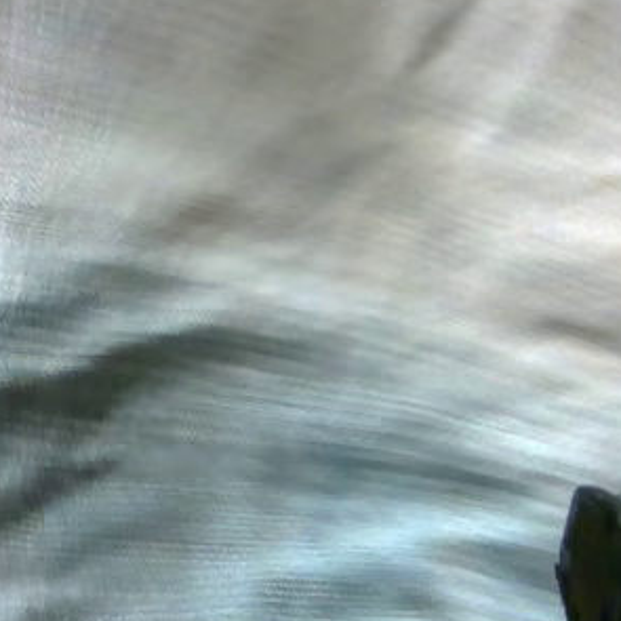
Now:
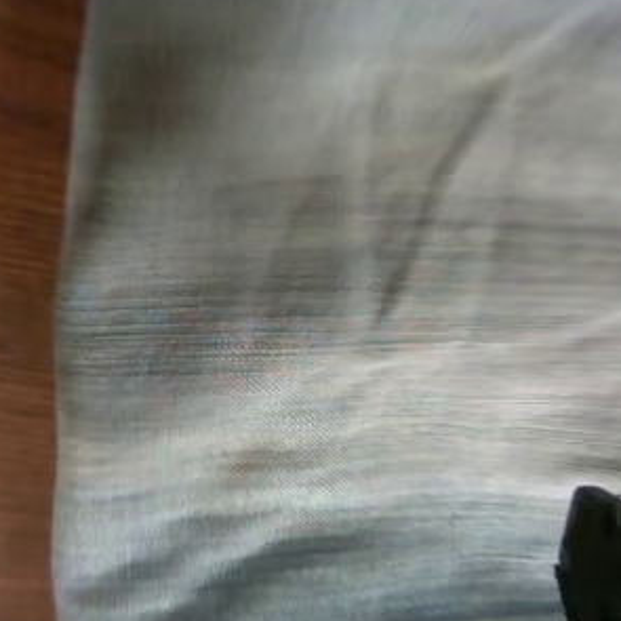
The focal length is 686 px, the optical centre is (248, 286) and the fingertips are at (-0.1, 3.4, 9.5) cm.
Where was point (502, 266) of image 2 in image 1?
[558, 58]
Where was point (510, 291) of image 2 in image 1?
[556, 94]
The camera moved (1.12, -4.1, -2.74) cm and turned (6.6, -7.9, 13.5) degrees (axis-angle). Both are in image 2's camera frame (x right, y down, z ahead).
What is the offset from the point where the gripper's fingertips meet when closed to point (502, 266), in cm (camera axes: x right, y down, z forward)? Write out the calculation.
Same point in image 1: (558, 58)
Lens distortion: small
Corrected for the turn = (558, 58) rotated by (-6.6, 7.9, -13.5) degrees = (608, 52)
Parallax in y = 52 - 266 = -214 px
Pixels from centre = 52 - 286 = -234 px
Depth = (focal length · move down - pixels from centre · move ahead) / parallax = (686 · (-4.1) - (-234) · (-2.74)) / (-214) = (-2812.6 - 641.16) / (-214) = -3453.76 / (-214) = 16.1 cm
Right of the camera = (x - centre x) · depth / focal length = (502 - 248) · 16.1 / 686 = 6.0 cm
Down from the camera = (y - centre y) · depth / focal length = (266 - 286) · 16.1 / 686 = -0.5 cm
From the fingertips = (right, down, depth) - fingertips = (6.0, -0.5, 16.1) - (-0.1, 3.4, 9.5) = (6.1, -3.9, 6.6) cm
Would closing now pinch that exact spot? no
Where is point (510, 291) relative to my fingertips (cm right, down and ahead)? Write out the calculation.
Same point in image 1: (556, 94)
Lens distortion: small
Corrected for the turn = (556, 94) rotated by (-6.6, 7.9, -13.5) degrees = (617, 87)
Parallax in y = 87 - 291 = -204 px
Pixels from centre = 87 - 286 = -199 px
Depth = (focal length · move down - pixels from centre · move ahead) / parallax = (686 · (-4.1) - (-199) · (-2.74)) / (-204) = (-2812.6 - 545.26) / (-204) = -3357.86 / (-204) = 16.5 cm
Right of the camera = (x - centre x) · depth / focal length = (510 - 248) · 16.5 / 686 = 6.3 cm
Down from the camera = (y - centre y) · depth / focal length = (291 - 286) · 16.5 / 686 = 0.1 cm
From the fingertips = (right, down, depth) - fingertips = (6.3, 0.1, 16.5) - (-0.1, 3.4, 9.5) = (6.4, -3.3, 7.0) cm
Would closing now pinch that exact spot? no
